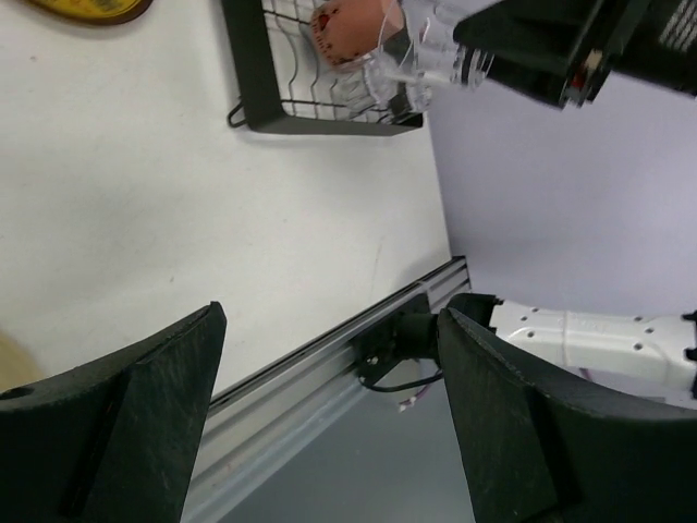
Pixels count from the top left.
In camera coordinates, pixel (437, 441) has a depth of 69.9 centimeters.
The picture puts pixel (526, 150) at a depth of 71.7 centimeters.
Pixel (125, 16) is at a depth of 32.4 centimeters.
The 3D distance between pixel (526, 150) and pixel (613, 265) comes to 23.5 centimeters.
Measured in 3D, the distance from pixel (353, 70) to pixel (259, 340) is 30.5 centimeters.
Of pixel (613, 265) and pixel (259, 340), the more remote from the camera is pixel (613, 265).
